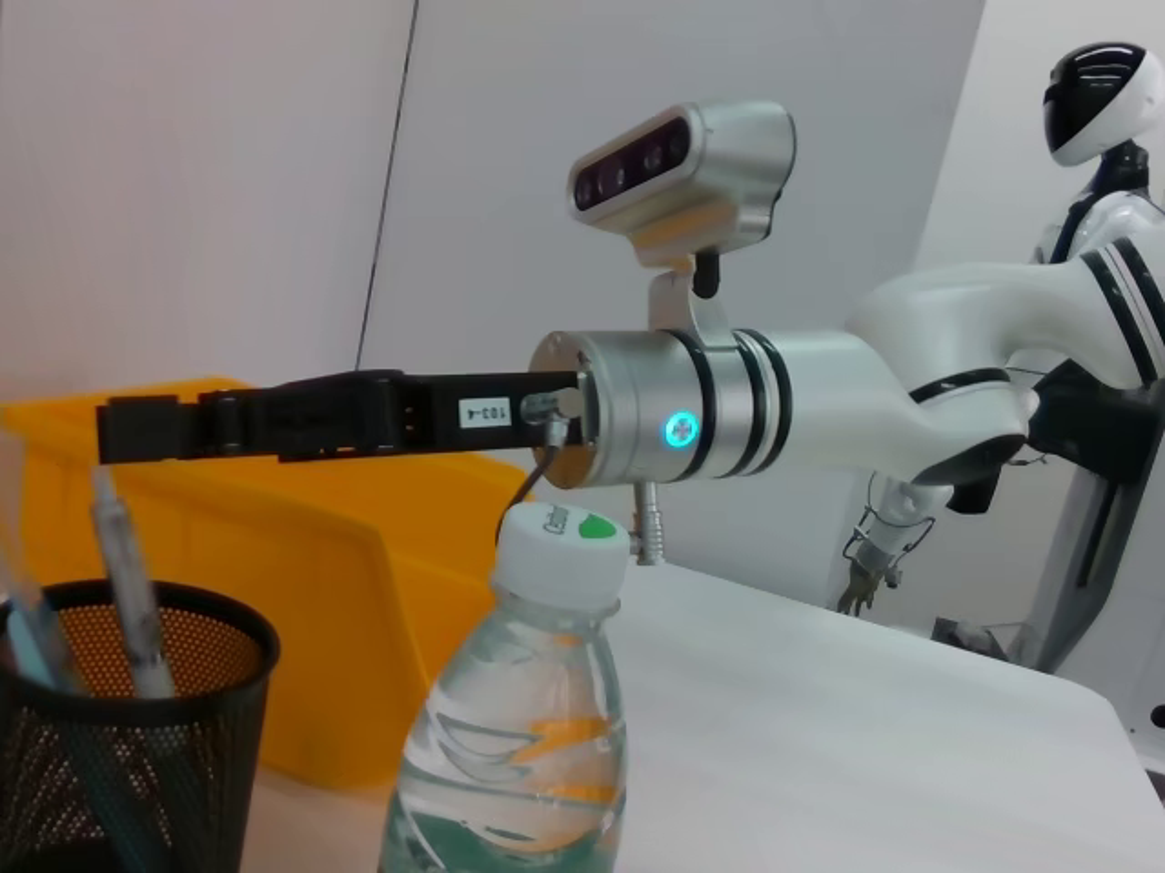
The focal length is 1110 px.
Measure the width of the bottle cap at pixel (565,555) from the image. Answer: I'd say 1.2 inches.
